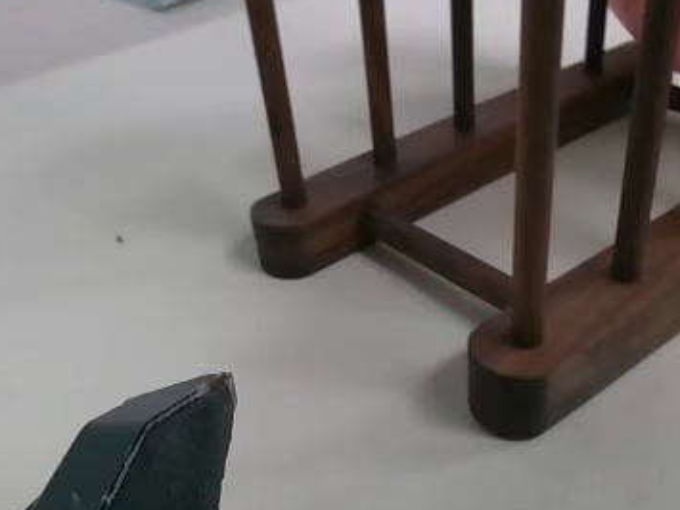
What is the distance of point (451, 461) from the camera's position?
0.550 ft

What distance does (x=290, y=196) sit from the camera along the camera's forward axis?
23.8 centimetres

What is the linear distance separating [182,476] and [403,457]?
0.310 ft

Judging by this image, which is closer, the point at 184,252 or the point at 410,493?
the point at 410,493

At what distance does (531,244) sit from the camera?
158 millimetres

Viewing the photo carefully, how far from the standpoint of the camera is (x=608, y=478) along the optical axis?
15.8 cm

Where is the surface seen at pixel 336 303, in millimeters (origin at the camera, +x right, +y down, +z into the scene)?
(-1, 15, 225)

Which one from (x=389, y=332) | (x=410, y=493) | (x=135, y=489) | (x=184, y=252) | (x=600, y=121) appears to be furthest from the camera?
(x=600, y=121)

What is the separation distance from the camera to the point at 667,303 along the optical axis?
18.7 centimetres

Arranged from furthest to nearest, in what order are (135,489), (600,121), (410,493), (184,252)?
(600,121) > (184,252) > (410,493) > (135,489)

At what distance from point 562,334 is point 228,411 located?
0.321 ft

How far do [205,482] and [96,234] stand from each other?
19.4cm

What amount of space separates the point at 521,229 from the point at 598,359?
1.68 inches

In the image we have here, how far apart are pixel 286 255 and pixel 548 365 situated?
0.097 meters

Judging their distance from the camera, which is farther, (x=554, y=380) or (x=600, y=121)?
(x=600, y=121)

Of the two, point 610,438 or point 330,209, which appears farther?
point 330,209

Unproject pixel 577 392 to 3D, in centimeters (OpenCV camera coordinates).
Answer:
(5.6, 3.2, 17.5)

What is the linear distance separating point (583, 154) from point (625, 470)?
0.160 meters

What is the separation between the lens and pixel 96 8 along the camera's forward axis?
526 mm

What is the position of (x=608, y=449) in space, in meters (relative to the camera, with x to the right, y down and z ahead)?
(0.061, 0.044, 0.165)

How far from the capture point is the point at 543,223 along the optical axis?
0.156m

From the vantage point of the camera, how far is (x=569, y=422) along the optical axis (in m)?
0.174

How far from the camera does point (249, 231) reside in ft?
0.872
